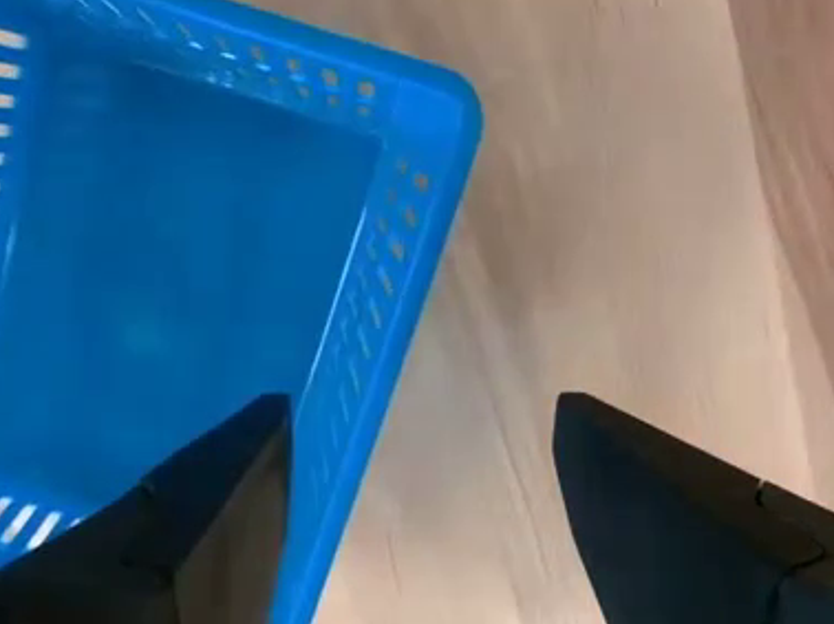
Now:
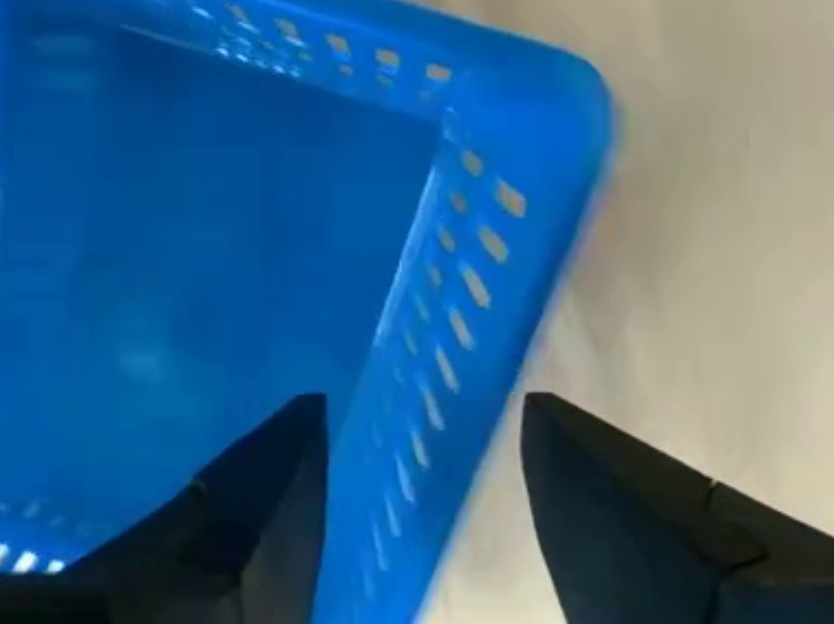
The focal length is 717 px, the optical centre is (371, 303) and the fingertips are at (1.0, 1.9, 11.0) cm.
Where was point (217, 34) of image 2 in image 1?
[205, 65]
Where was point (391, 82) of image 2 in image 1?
[336, 100]
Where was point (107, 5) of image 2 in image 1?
[118, 41]
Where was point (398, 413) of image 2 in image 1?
[334, 384]
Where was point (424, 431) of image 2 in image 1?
[348, 393]
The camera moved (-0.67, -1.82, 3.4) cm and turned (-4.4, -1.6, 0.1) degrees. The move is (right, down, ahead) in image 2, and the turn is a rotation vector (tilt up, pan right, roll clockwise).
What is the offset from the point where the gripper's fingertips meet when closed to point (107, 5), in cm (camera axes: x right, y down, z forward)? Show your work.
Same point in image 1: (118, 41)
Lens distortion: small
With the camera's turn undone = (118, 41) rotated by (4.4, 1.6, -0.1) degrees = (132, -20)
Disparity in x = 132 - 107 = 25 px
Pixels from centre = 132 - 371 = -239 px
Depth = (focal length * move right - pixels from centre * move ahead) / disparity = (717 * (-0.67) - (-239) * 3.4) / 25 = (-480.39 - (-812.6)) / 25 = 332.21 / 25 = 13.3 cm
Right of the camera = (x - centre x) * depth / focal length = (107 - 371) * 13.3 / 717 = -4.9 cm
Down from the camera = (y - centre y) * depth / focal length = (5 - 303) * 13.3 / 717 = -5.5 cm
From the fingertips = (right, down, depth) - fingertips = (-4.9, -5.5, 13.3) - (1.0, 1.9, 11.0) = (-5.9, -7.4, 2.3) cm
If I closed now, would that point be between the fingertips? no
